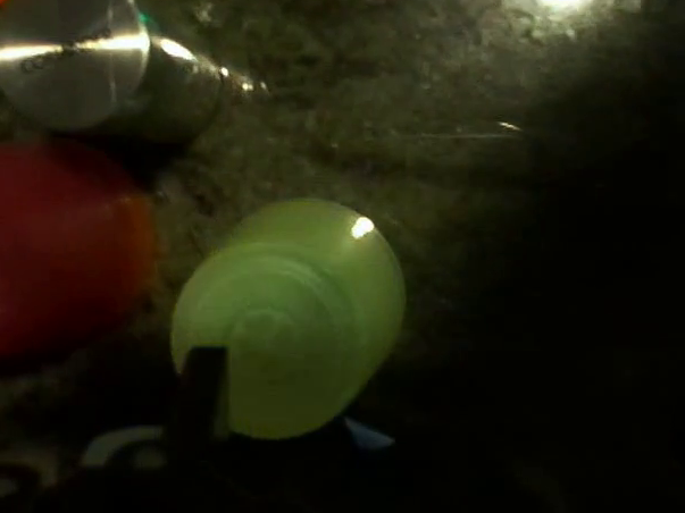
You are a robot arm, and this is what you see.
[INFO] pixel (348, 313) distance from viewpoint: 22 cm.
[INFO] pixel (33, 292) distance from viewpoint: 24 cm.
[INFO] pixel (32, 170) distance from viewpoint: 26 cm.
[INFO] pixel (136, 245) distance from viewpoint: 30 cm.
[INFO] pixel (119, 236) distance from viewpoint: 29 cm.
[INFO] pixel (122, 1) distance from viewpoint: 22 cm.
